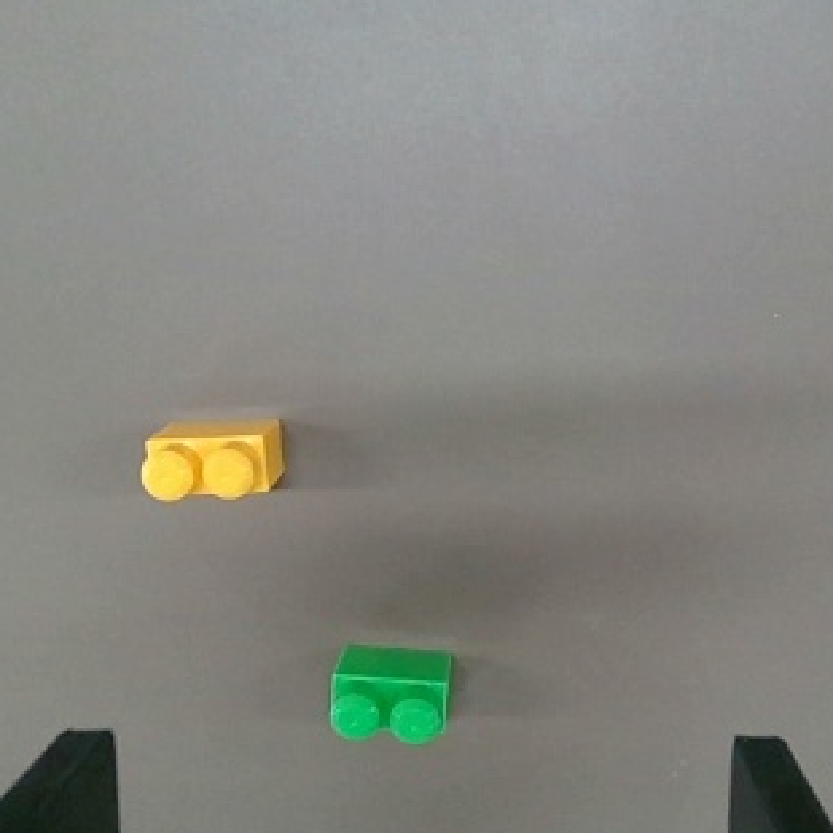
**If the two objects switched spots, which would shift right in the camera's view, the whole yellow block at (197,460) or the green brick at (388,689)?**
the whole yellow block

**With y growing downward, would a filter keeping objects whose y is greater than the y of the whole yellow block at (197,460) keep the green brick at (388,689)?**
yes

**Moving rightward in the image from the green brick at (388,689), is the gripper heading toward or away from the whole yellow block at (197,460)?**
away from

